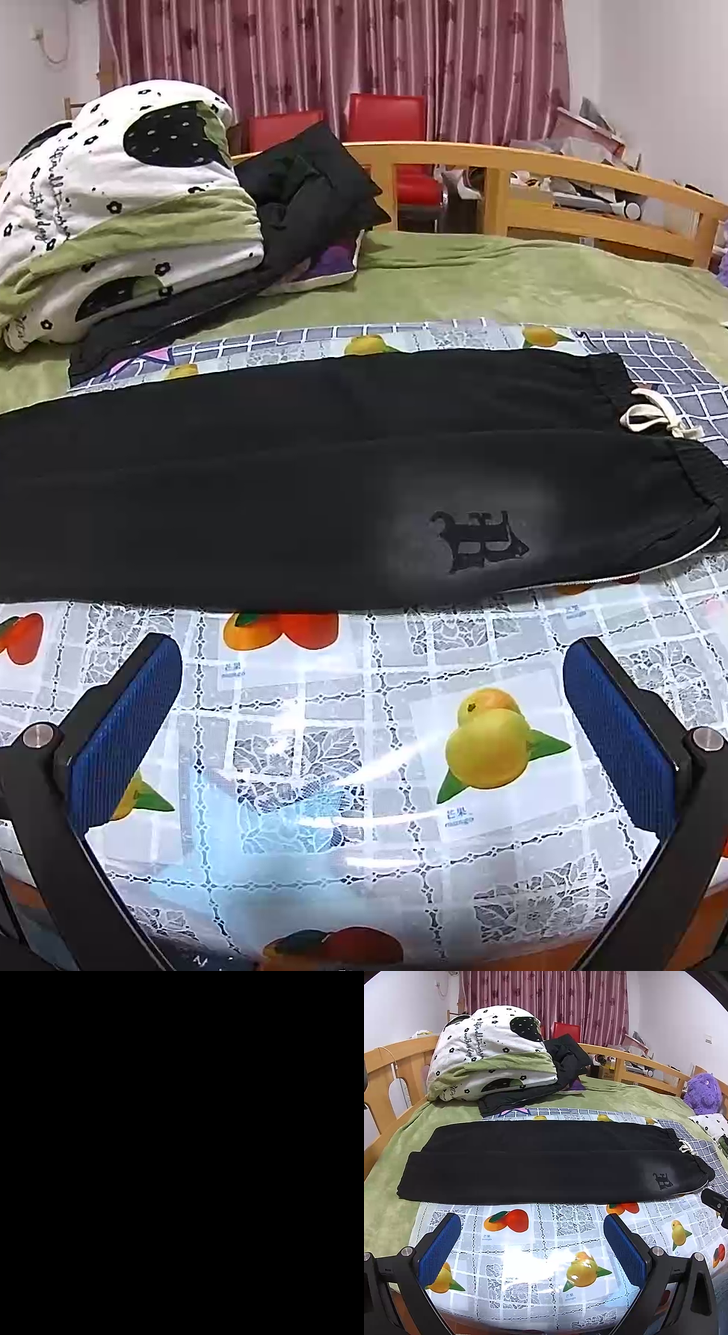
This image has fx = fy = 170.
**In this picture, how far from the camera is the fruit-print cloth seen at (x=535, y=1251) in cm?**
25.6

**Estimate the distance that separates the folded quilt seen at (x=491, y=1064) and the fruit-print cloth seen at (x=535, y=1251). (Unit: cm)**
66.1

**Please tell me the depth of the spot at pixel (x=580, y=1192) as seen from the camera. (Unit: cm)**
35.3

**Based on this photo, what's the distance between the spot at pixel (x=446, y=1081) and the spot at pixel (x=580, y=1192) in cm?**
70.2

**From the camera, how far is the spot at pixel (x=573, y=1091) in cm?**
81.8

